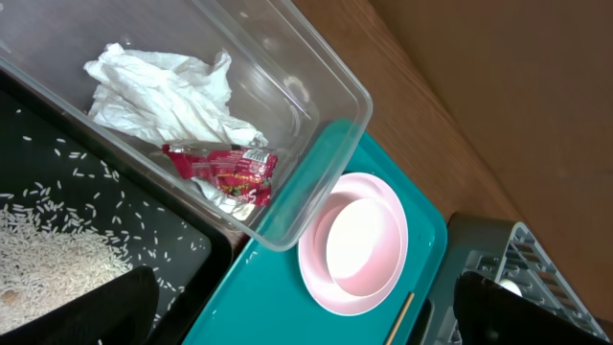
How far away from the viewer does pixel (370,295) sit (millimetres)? It's about 415 millimetres away.
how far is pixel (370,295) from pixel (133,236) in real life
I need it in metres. Roughly 0.296 metres.
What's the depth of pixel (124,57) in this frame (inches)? About 10.3 inches.
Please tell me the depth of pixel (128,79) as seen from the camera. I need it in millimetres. 261 millimetres.
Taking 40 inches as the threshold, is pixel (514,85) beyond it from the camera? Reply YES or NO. NO
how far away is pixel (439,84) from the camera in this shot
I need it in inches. Around 20.8 inches.
